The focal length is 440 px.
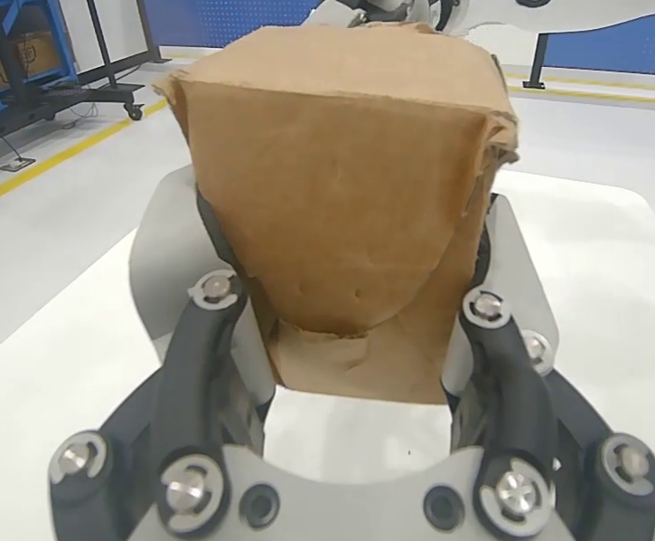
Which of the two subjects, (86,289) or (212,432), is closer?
(212,432)

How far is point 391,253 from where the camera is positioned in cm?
9.5

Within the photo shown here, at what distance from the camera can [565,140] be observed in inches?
79.40

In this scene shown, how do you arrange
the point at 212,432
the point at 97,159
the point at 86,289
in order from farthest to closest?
the point at 97,159 → the point at 86,289 → the point at 212,432

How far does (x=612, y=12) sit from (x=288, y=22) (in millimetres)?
3013

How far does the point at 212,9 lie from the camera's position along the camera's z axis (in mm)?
2944

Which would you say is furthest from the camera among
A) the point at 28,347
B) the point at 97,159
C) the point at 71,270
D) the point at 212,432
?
the point at 97,159

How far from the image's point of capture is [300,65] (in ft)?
0.287

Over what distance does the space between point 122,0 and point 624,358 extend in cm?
370.9

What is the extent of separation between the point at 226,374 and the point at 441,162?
5.8 centimetres

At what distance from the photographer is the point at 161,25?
315.9cm

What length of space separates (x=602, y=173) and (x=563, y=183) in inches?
59.79

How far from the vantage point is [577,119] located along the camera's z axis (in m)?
2.210

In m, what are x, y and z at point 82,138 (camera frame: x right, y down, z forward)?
(-1.267, -0.673, 2.206)

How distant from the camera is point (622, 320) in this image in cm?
37.6

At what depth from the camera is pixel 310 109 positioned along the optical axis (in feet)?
0.261

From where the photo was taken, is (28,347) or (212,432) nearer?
(212,432)

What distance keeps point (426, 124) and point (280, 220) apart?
3.8 cm

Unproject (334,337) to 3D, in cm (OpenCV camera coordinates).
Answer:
(0.2, 1.7, 11.2)

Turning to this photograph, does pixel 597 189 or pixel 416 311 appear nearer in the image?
pixel 416 311

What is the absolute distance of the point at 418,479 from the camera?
0.066m

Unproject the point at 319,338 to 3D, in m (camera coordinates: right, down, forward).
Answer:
(-0.002, 0.017, 0.113)

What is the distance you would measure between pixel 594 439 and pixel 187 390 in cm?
7.0
